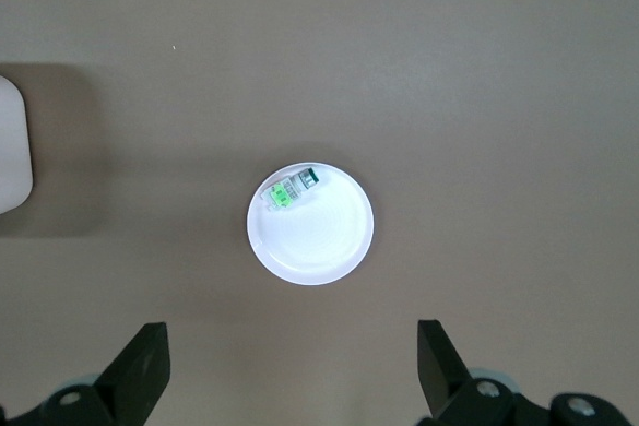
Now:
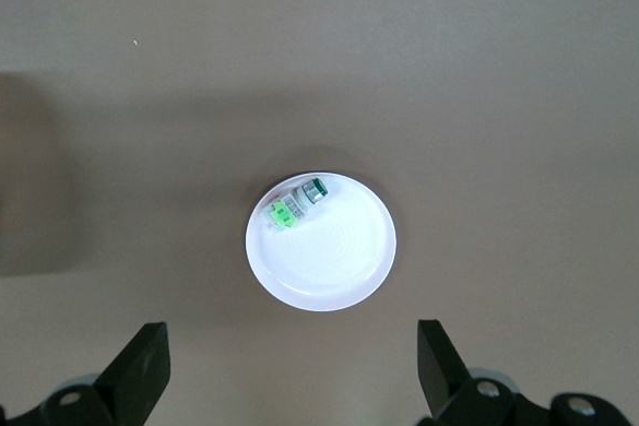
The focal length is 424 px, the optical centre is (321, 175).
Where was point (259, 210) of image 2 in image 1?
[261, 191]
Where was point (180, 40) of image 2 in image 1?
[210, 49]
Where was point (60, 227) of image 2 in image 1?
[90, 197]
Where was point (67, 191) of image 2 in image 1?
[100, 166]
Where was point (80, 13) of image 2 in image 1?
[132, 21]
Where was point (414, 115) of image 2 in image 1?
[394, 121]
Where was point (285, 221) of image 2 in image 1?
[282, 201]
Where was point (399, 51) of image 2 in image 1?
[384, 70]
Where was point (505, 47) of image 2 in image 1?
[468, 72]
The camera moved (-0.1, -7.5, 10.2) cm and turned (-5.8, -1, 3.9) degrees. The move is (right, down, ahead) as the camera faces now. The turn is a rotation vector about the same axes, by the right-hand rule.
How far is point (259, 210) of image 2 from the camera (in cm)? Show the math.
Same point in image 1: (261, 191)
Lens distortion: small
Corrected for the turn = (261, 191) rotated by (5.8, 1, -3.9) degrees = (268, 152)
Shift in y = 152 − 210 = -58 px
Pixels from centre = 152 − 175 = -23 px
Depth = (focal length × move down − pixels from centre × move ahead) / shift = (424 × (-7.5) − (-23) × 10.2) / (-58) = (-3180 − (-234.6)) / (-58) = -2945.4 / (-58) = 50.8 cm
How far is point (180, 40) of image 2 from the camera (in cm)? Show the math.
Same point in image 1: (210, 49)
Lens distortion: small
Corrected for the turn = (210, 49) rotated by (5.8, 1, -3.9) degrees = (204, 9)
Shift in y = 9 − 40 = -31 px
Pixels from centre = 9 − 175 = -166 px
Depth = (focal length × move down − pixels from centre × move ahead) / shift = (424 × (-7.5) − (-166) × 10.2) / (-31) = (-3180 − (-1693.2)) / (-31) = -1486.8 / (-31) = 48.0 cm
